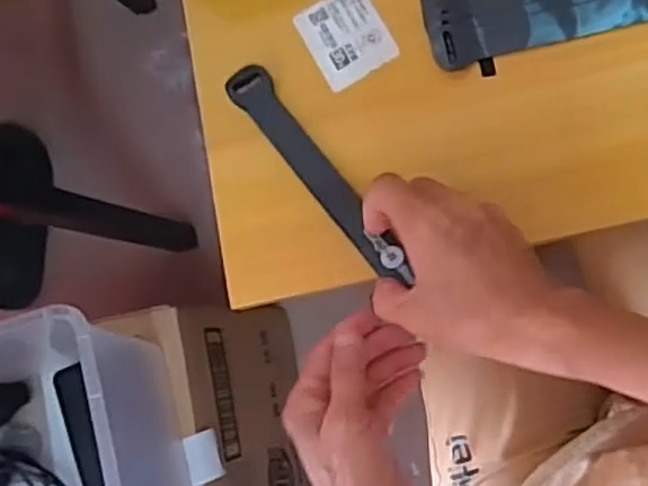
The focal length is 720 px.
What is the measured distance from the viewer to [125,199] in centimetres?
109.0

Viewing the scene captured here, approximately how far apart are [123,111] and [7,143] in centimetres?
16.9

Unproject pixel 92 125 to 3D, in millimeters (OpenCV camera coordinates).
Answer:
(-320, -169, 1124)

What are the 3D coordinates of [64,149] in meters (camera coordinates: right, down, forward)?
(-0.363, -0.136, 1.143)

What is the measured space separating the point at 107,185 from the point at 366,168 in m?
0.744

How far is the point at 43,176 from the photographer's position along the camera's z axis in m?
1.140

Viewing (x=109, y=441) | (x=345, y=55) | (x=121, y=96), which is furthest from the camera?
(x=121, y=96)

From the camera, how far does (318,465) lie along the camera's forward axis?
374 mm

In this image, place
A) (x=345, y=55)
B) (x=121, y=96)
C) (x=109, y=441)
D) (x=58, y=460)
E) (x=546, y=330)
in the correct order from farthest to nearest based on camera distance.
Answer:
1. (x=121, y=96)
2. (x=58, y=460)
3. (x=109, y=441)
4. (x=345, y=55)
5. (x=546, y=330)

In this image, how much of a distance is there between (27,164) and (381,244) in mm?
849

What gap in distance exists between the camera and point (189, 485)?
2.246 ft

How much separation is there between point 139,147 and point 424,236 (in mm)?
806

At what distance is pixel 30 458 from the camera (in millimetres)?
762

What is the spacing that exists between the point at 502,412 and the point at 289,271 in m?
0.170

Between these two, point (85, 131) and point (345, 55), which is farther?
point (85, 131)

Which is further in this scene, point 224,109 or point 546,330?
point 224,109

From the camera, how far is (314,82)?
18.19 inches

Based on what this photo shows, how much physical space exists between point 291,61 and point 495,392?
25.6 cm

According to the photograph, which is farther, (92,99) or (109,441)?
(92,99)

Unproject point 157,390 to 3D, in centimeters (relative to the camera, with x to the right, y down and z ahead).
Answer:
(-14.2, 13.2, 68.4)

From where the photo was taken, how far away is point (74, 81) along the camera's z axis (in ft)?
3.725

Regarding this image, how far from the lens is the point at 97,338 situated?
59.0 cm

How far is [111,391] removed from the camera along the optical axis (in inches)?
22.78
